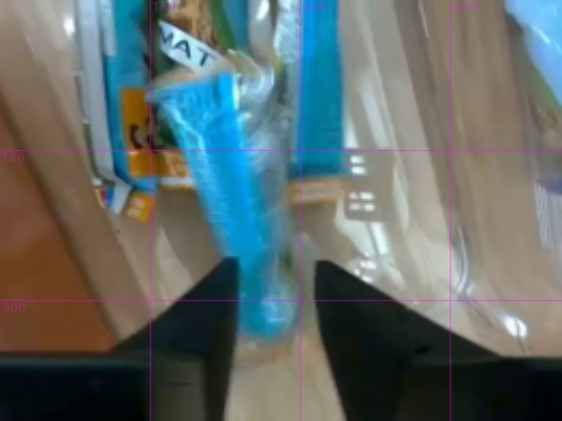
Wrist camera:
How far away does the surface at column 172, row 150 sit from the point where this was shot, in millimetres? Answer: Roughly 145 mm from the viewpoint.
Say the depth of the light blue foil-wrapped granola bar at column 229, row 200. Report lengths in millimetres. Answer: About 130 mm.
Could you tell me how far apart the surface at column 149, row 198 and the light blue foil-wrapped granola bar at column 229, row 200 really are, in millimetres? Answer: approx 39 mm
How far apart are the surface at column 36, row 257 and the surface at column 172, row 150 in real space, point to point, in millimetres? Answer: 71 mm or so.
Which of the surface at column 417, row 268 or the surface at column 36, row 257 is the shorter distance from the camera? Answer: the surface at column 36, row 257
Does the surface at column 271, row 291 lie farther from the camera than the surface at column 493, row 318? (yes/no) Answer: No.
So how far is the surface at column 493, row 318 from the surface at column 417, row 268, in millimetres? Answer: Roughly 46 mm in a straight line.
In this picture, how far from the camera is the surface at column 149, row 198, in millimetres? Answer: Looks like 147 mm.
